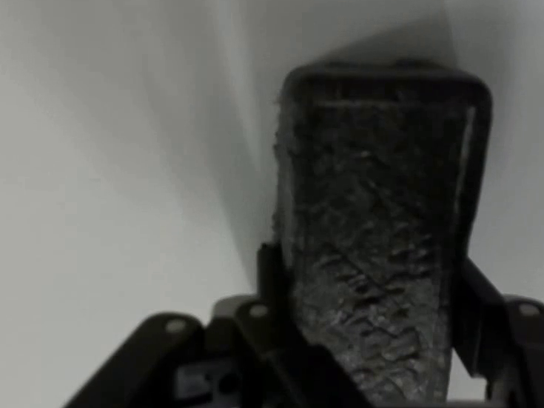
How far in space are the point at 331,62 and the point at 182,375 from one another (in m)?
0.09

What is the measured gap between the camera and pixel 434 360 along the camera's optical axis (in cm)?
14.8

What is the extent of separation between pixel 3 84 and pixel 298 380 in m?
0.11

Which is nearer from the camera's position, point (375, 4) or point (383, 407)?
point (383, 407)

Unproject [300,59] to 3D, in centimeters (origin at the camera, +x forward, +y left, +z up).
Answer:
(14.9, -0.8, 3.9)

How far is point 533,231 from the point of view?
174mm

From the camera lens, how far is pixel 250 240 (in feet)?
0.55

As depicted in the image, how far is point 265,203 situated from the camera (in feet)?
0.53

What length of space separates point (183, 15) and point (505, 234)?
0.12 metres

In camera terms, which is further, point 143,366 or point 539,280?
point 539,280

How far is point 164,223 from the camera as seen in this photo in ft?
0.53

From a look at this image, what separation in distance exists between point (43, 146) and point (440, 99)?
10.5 centimetres

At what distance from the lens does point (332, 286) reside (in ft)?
0.46

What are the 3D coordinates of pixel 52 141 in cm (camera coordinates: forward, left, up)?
(15.0, 6.1, 1.7)

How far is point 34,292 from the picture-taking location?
0.540 ft

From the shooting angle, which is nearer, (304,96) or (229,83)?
(304,96)

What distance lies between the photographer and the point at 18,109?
0.479 ft

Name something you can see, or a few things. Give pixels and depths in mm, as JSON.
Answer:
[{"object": "duster", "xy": [381, 191], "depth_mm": 134}]
